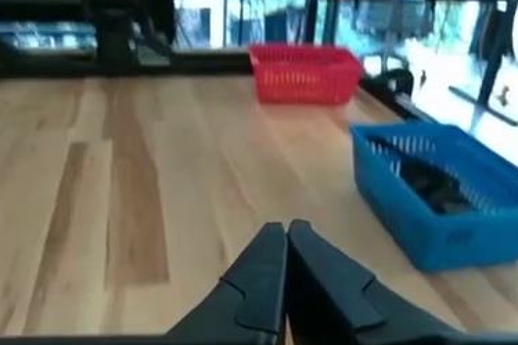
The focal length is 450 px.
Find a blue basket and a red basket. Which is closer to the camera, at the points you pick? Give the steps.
Blue basket: pixel (485, 237), depth ≈ 30.5 cm
Red basket: pixel (304, 74), depth ≈ 59.1 cm
Comparison: 30.5 < 59.1
Closer to the camera: blue basket
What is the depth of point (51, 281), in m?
0.296
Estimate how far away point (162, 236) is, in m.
0.346
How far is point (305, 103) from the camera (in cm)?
61.7
